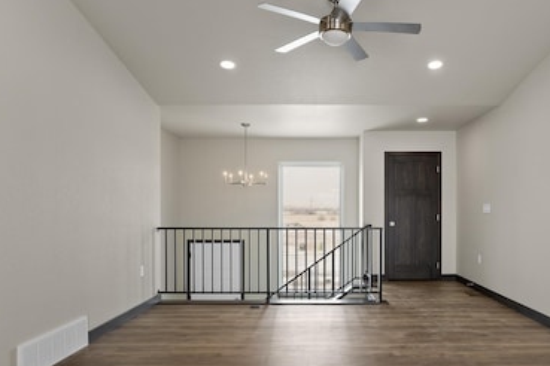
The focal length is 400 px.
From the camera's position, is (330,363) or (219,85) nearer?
(330,363)

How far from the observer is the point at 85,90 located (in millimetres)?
4066

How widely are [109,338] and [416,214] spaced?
5.19m

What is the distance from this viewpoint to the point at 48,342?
129 inches

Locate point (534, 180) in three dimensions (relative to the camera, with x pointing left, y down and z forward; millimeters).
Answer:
(-2950, -21, 4325)

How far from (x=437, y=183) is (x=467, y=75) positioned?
2.72 meters

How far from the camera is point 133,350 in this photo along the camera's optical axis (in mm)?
3641

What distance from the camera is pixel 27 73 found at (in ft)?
10.9

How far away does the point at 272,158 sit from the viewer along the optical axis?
8212 mm

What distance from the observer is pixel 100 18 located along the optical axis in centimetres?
414

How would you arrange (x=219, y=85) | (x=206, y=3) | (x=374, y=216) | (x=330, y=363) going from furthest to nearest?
(x=374, y=216), (x=219, y=85), (x=206, y=3), (x=330, y=363)

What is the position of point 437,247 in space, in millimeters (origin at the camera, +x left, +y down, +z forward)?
(-2926, 1174, 6903)

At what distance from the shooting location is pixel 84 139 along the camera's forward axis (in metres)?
4.00

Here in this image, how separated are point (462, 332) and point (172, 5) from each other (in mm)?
4177

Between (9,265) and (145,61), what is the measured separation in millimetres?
2654

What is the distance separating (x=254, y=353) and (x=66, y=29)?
3221 mm

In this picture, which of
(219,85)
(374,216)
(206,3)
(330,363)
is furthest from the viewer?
(374,216)

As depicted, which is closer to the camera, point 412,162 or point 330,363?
point 330,363

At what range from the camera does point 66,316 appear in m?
3.60

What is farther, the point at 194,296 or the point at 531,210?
the point at 194,296

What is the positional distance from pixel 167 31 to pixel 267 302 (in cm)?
334

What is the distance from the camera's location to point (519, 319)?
13.7ft

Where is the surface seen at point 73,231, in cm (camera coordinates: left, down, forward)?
(176, 45, 377)
